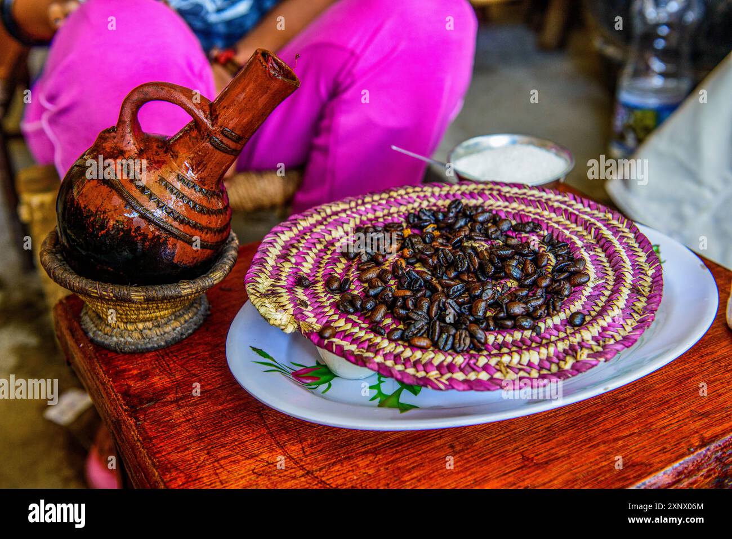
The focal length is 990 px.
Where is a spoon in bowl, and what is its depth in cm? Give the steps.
Pixel: (434, 163)
Endpoints: (392, 146), (482, 180)
Apparent size = √((482 - 392)² + (180 - 146)²) = 96 px
Physical size ≈ 9.0 cm
Depth = focal length · physical size / apparent size = 990 · 9.0 / 96 = 92.8 cm
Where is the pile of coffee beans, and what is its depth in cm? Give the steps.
Pixel: (458, 279)
Endpoints: (302, 285), (583, 268)
Apparent size = √((583 - 302)² + (285 - 268)²) = 282 px
Physical size ≈ 19.9 cm
Depth = focal length · physical size / apparent size = 990 · 19.9 / 282 = 69.9 cm
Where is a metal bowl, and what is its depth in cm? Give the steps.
Pixel: (510, 141)
Endpoints: (453, 148), (573, 160)
Apparent size = √((573 - 453)² + (160 - 148)²) = 121 px
Physical size ≈ 12.0 cm
Depth = focal length · physical size / apparent size = 990 · 12.0 / 121 = 98.2 cm
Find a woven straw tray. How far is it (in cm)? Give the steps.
Pixel: (505, 349)
Endpoints: (245, 279), (661, 294)
Apparent size = √((661 - 245)² + (294 - 279)²) = 416 px
Physical size ≈ 28.6 cm
Depth = focal length · physical size / apparent size = 990 · 28.6 / 416 = 68.1 cm
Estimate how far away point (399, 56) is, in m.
1.004
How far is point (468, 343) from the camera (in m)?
0.641
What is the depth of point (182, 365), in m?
0.729
